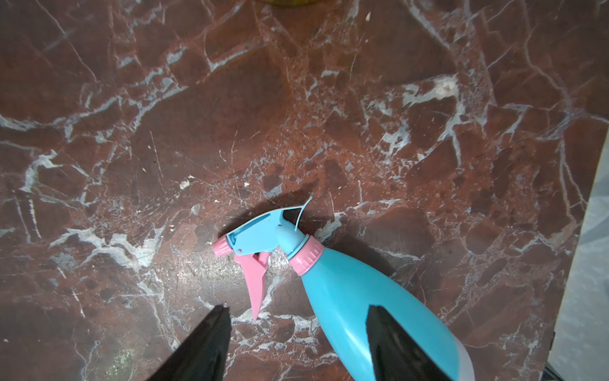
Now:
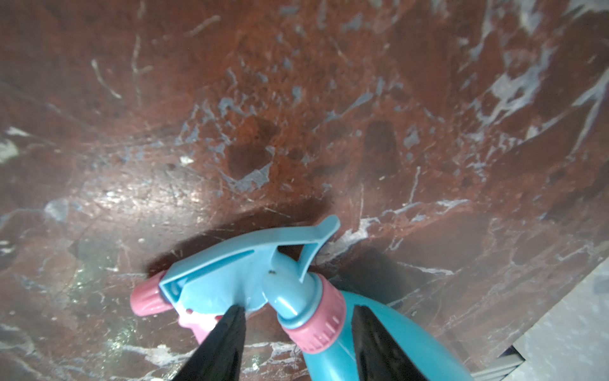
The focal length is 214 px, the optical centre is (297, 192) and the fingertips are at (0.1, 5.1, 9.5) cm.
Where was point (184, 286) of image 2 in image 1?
[237, 236]
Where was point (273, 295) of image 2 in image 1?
[280, 238]
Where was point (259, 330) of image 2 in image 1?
[284, 299]
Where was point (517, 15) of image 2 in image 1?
[379, 110]
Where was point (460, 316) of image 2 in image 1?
[450, 310]
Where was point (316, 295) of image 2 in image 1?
[304, 238]
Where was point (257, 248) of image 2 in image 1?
[272, 212]
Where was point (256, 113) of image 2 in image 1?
[274, 162]
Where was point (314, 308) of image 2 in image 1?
[302, 244]
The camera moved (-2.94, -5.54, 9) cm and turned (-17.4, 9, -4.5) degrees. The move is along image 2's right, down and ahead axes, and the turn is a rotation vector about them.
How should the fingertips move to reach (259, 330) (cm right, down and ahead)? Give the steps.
Match in image 1: (284, 299)
Lens distortion: small
Corrected for the turn = (284, 299) rotated by (17.4, -9, 4.5) degrees = (247, 226)
Disparity in y = 226 - 330 = -104 px
Pixels from centre = 226 - 192 = 34 px
Depth = (focal length · move down - pixels from centre · move ahead) / disparity = (214 · (-5.54) - 34 · 9) / (-104) = (-1185.56 - 306) / (-104) = -1491.56 / (-104) = 14.3 cm
Right of the camera ≈ -2.6 cm
Down from the camera ≈ 8.6 cm
From the fingertips = (right, down, depth) - fingertips = (-2.6, 8.6, 14.3) - (0.1, 5.1, 9.5) = (-2.7, 3.5, 4.8) cm
Would the fingertips close on that exact spot? no
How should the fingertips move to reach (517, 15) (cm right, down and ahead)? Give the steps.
Match in image 1: (379, 110)
Lens distortion: small
Corrected for the turn = (379, 110) rotated by (17.4, -9, 4.5) degrees = (363, 37)
Disparity in x = 363 - 517 = -154 px
Pixels from centre = 363 - 297 = 66 px
Depth = (focal length · move right - pixels from centre · move ahead) / disparity = (214 · (-2.94) - 66 · 9) / (-154) = (-629.16 - 594) / (-154) = -1223.16 / (-154) = 7.9 cm
Right of the camera ≈ 8.1 cm
Down from the camera ≈ -6.1 cm
From the fingertips = (right, down, depth) - fingertips = (8.1, -6.1, 7.9) - (0.1, 5.1, 9.5) = (8.0, -11.2, -1.6) cm
Would the fingertips close on that exact spot? no
